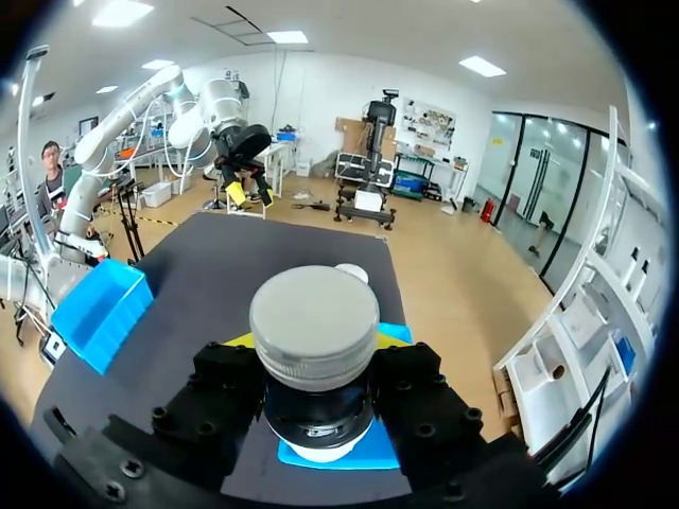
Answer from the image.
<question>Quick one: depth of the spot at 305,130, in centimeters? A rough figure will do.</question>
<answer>376 cm</answer>
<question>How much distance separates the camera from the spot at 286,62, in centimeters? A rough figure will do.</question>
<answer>306 cm</answer>
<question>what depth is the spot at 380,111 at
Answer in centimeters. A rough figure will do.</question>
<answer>201 cm</answer>
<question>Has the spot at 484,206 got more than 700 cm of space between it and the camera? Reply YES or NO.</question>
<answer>NO</answer>
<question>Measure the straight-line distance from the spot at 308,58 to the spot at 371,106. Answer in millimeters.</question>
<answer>2308 mm</answer>
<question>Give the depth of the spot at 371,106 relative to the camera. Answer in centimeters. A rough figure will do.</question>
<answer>206 cm</answer>
